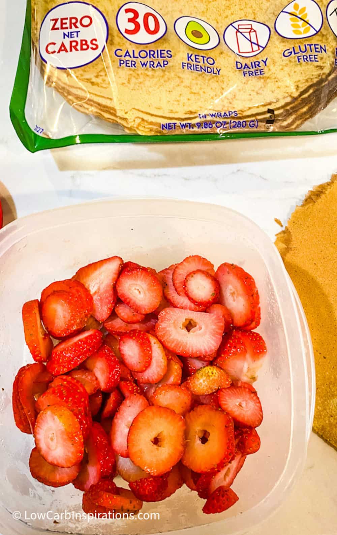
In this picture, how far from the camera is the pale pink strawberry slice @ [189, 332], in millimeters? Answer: 313 mm
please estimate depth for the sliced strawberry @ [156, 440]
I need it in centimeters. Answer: 28.8 cm
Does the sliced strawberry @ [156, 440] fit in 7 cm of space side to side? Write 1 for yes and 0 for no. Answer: 1
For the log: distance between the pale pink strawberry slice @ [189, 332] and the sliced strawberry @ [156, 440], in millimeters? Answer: 56 mm
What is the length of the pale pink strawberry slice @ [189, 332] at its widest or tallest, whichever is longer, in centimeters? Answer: 3.3 cm
